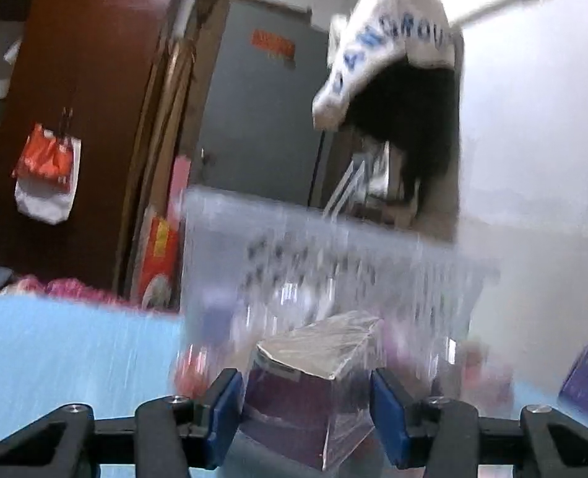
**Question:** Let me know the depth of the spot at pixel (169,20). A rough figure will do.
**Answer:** about 234 cm

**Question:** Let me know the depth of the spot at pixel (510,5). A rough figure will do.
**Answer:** about 120 cm

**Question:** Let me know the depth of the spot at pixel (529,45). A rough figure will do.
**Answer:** about 111 cm

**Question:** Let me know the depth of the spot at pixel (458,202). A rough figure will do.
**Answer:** about 136 cm

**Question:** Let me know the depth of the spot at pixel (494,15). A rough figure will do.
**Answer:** about 128 cm

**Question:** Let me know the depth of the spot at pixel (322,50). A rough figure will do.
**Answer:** about 278 cm

